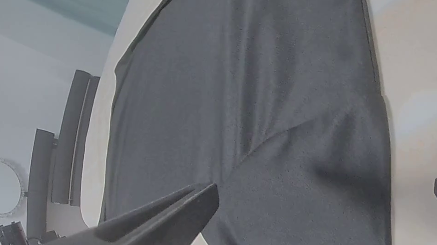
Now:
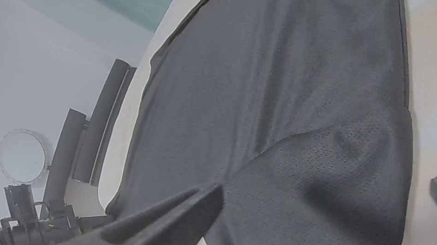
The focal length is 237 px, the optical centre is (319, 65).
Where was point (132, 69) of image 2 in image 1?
[94, 78]
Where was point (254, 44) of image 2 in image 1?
[225, 48]
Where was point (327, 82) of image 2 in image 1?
[304, 83]
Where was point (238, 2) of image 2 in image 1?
[202, 5]
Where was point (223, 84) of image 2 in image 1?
[199, 91]
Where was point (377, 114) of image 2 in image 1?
[355, 111]
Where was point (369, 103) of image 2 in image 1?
[346, 100]
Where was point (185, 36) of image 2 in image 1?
[148, 42]
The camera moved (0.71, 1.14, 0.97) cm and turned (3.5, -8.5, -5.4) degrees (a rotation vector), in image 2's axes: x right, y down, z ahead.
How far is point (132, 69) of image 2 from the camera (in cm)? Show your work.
In image 1: (94, 78)
Lens distortion: too large to triangulate
Depth by eye ≈ 195.6 cm
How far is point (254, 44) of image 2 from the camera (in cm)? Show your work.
In image 1: (225, 48)
Lens distortion: too large to triangulate
Depth by eye ≈ 23.9 cm
